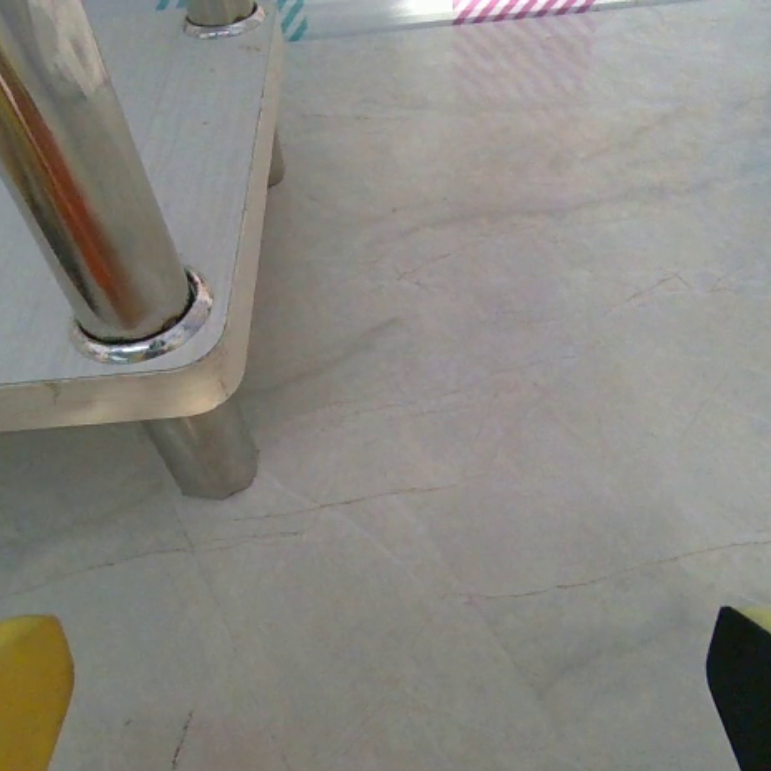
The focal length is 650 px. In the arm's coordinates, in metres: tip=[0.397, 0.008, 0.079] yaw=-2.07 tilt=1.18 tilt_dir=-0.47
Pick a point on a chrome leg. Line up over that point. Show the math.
Chrome leg: at (208, 448)
Where the gripper would land: (408, 757)
Error right in the picture: about -0.049 m
Error up in the picture: about 0.070 m
Picture right, in the arm's axes = (cos(yaw), sin(yaw)) = (cos(-2.07), sin(-2.07)) = (-0.479, -0.878)
Picture up, in the arm's axes = (-sin(yaw), cos(yaw)) = (0.878, -0.479)
Move = error right * picture right + error up * picture up = -0.049 * (-0.479, -0.878) + 0.070 * (0.878, -0.479) = (0.085, 0.009) m
Goal = tip + move = (0.397, 0.008) + (0.085, 0.009) = (0.482, 0.017) m
Length of the move = sqrt(0.085^2 + 0.009^2) = 0.085 m
Lined up before the move (within 0.02 m)? 0.085 >= 0.02, so no
